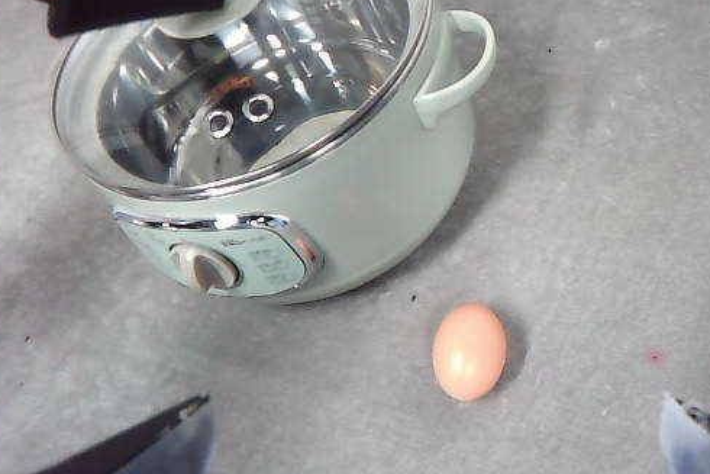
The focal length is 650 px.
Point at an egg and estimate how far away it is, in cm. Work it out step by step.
Pixel: (468, 345)
Endpoints: (469, 303), (469, 400)
Size in pixels = 400 − 303 = 97 px
Physical size ≈ 5.7 cm
Depth = focal length × physical size ÷ size in pixels = 650 × 5.7 ÷ 97 = 38.2 cm
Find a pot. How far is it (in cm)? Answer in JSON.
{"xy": [276, 142], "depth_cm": 49.5}
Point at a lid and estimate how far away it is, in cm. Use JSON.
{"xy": [202, 103], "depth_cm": 47.4}
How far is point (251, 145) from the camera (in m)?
0.490
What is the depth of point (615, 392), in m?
0.378
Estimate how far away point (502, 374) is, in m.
0.399
